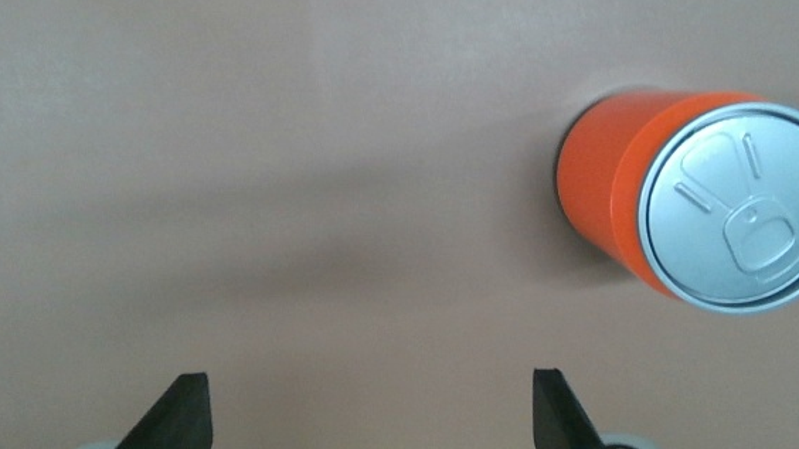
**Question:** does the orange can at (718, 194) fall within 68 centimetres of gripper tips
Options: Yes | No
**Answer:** Yes

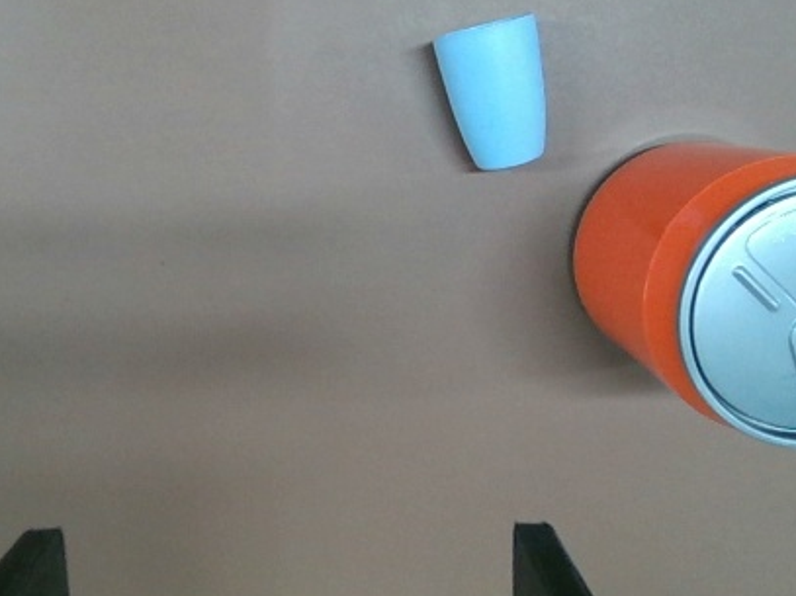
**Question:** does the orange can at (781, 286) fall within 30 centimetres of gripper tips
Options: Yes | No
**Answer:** No

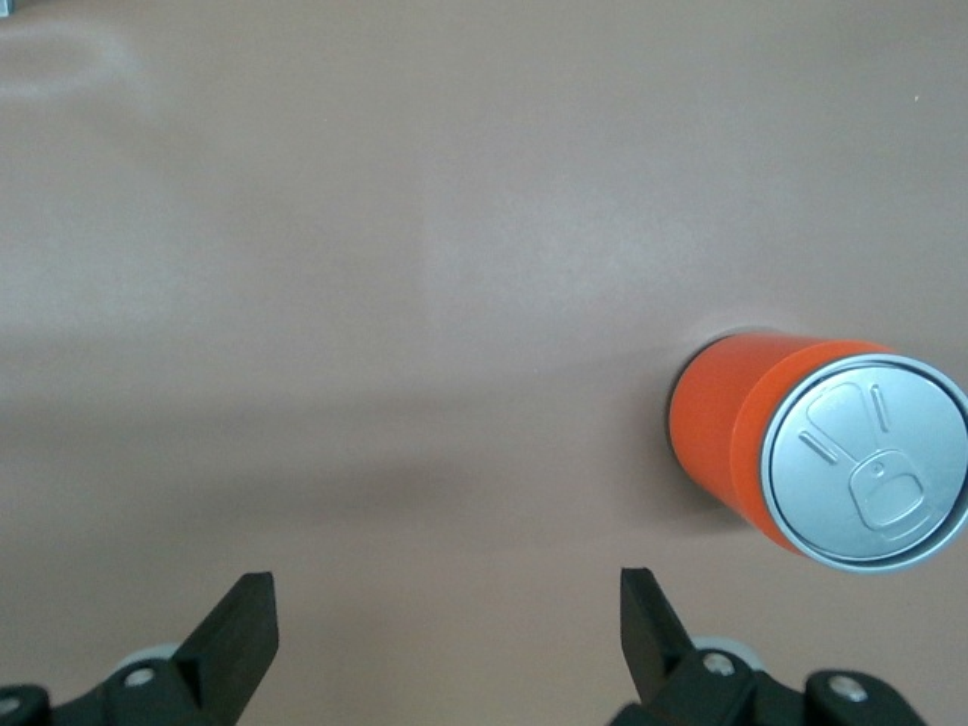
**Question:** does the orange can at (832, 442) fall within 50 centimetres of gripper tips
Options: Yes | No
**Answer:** Yes

